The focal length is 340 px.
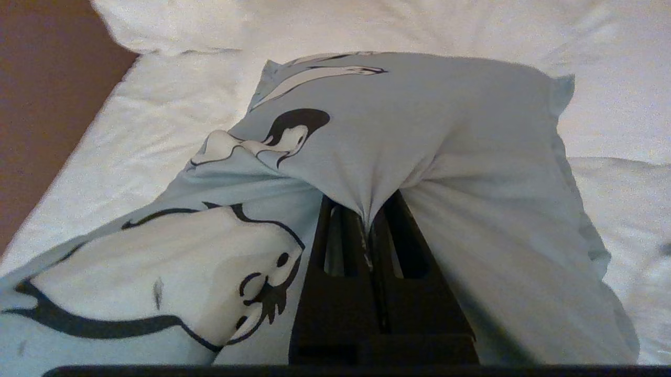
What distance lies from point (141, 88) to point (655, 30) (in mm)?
1224

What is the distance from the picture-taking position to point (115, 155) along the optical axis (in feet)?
2.861

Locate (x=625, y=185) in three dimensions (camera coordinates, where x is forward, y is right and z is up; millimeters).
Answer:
(625, 530, 12)

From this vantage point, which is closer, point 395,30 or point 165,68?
point 395,30

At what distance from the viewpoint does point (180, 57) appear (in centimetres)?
97.5

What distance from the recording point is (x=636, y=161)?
0.609 meters

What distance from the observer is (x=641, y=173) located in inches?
24.47

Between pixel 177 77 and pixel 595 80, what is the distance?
3.402ft

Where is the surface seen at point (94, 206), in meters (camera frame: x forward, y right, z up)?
(0.784, -0.565, -0.034)

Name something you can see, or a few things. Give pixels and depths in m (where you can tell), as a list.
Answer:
- penguin pillow (420, 131)
- bed (157, 121): 0.922 m

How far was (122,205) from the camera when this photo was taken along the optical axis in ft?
2.538

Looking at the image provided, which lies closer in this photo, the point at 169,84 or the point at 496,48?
the point at 496,48

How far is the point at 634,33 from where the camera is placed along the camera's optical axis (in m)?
0.592

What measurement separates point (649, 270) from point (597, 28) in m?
0.425

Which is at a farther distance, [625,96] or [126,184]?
[126,184]

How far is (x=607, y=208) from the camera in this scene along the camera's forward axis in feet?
1.985

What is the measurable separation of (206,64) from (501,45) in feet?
2.579

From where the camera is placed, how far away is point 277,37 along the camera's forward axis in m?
0.774
